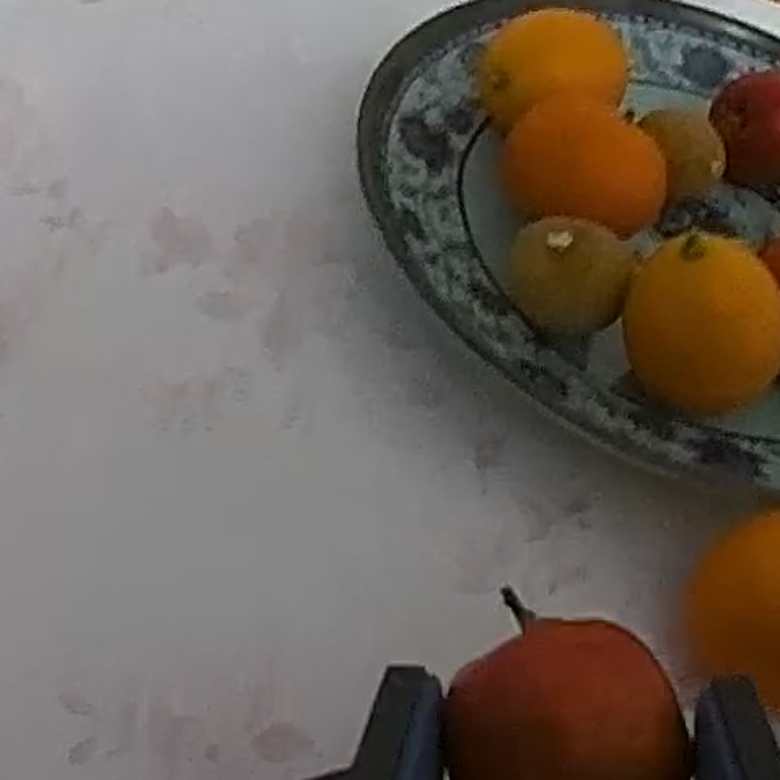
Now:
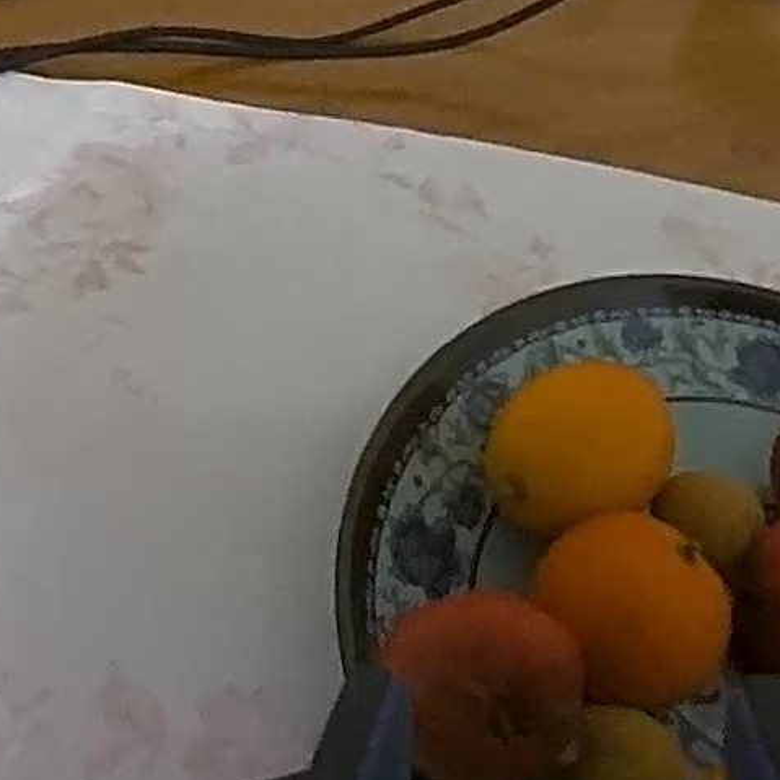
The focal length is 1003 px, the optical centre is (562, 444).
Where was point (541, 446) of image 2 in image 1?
[521, 56]
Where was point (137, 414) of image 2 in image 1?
[196, 65]
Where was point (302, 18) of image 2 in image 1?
out of view
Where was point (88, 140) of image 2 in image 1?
out of view
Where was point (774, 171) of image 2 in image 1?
out of view
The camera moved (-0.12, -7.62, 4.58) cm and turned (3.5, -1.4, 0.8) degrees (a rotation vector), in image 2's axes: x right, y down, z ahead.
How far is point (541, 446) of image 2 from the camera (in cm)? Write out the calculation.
Match in image 1: (521, 56)
Lens distortion: too large to triangulate
Depth ≈ 17.9 cm
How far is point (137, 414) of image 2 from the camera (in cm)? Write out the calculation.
Match in image 1: (196, 65)
Lens distortion: too large to triangulate
Depth ≈ 19.7 cm
